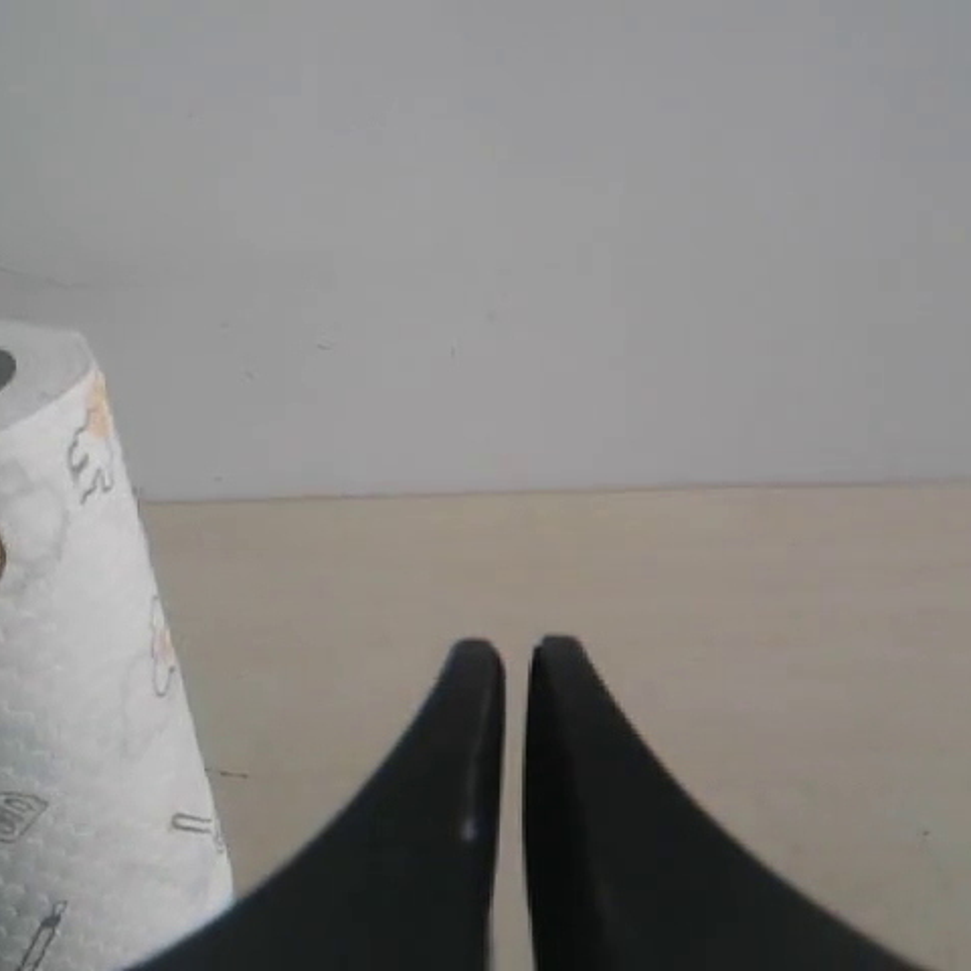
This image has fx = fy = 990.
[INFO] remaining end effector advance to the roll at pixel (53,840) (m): 0.08
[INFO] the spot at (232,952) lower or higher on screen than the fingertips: lower
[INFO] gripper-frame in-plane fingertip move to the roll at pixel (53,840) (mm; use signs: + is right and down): -102, 87
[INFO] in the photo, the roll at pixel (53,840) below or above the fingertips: below
